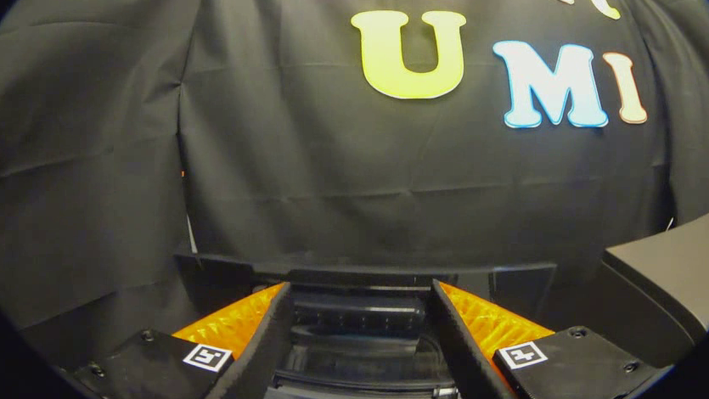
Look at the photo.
Euclidean the black cloth wall at x=291, y=144–point x=520, y=239 - 0.721 m
the black cloth wall at x=291, y=144 camera distance - 0.686 m
closer one (point x=227, y=342, point x=239, y=187) - point x=227, y=342
point x=499, y=165 depth - 0.687 m
